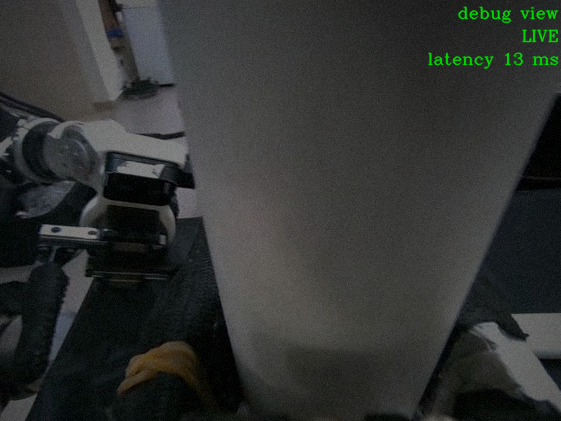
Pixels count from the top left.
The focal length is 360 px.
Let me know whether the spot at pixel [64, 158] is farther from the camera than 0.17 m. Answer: yes
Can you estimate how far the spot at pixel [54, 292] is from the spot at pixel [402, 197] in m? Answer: 0.207
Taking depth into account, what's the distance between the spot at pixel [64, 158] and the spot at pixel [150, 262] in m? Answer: 0.123
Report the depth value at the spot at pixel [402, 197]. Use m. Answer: 0.044
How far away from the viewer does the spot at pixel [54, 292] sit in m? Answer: 0.191
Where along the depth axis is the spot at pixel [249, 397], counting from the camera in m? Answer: 0.064
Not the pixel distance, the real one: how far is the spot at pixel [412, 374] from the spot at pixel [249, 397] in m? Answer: 0.029
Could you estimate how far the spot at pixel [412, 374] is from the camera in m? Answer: 0.061
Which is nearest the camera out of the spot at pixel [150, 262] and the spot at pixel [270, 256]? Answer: spot at pixel [270, 256]
